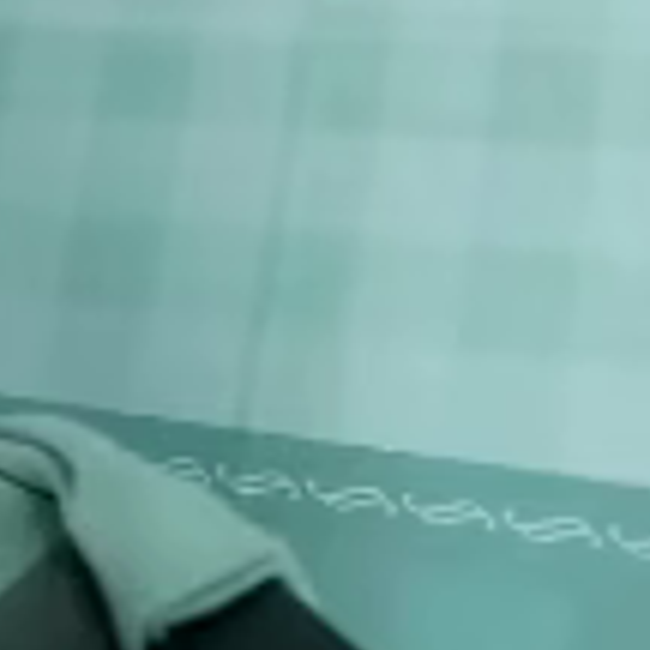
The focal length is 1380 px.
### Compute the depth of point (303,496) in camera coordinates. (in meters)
0.514

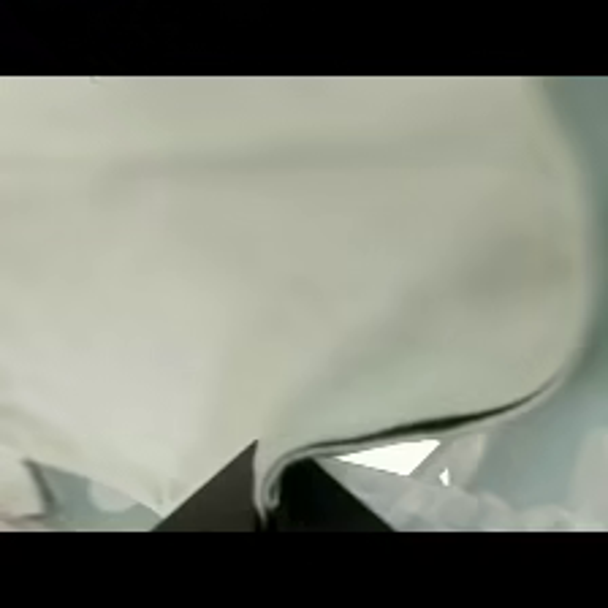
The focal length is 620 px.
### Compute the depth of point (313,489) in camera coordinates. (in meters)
0.151

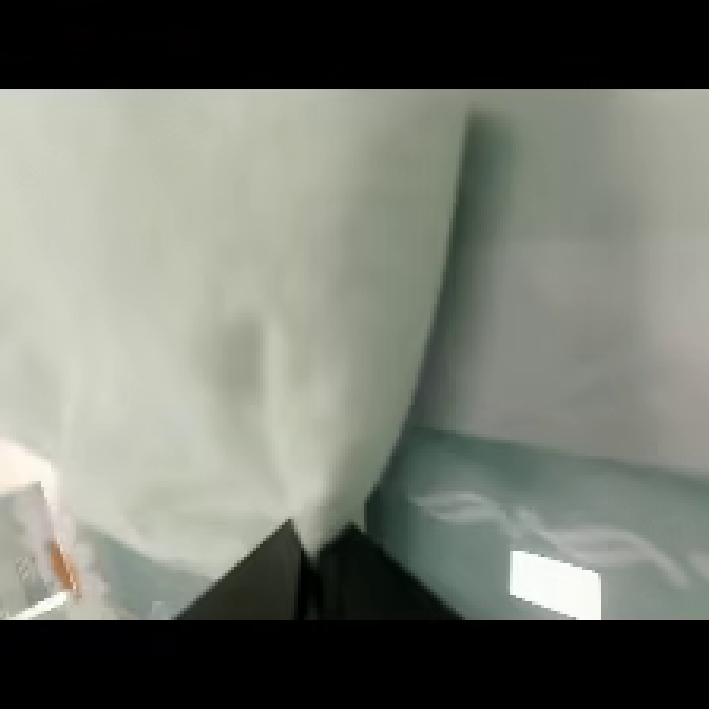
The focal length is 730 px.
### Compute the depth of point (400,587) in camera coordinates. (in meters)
0.144

